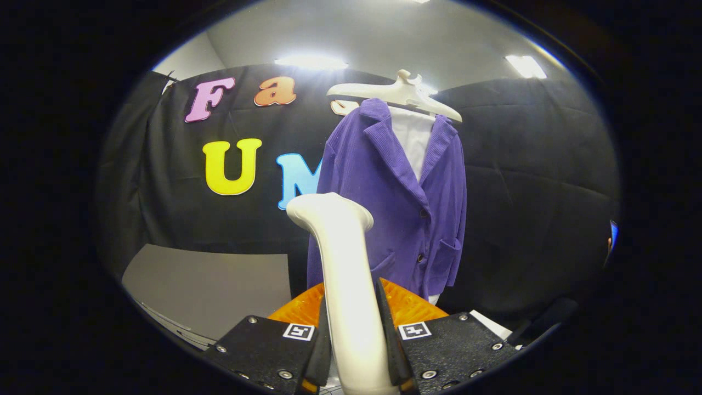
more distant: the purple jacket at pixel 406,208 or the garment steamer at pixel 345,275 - The purple jacket.
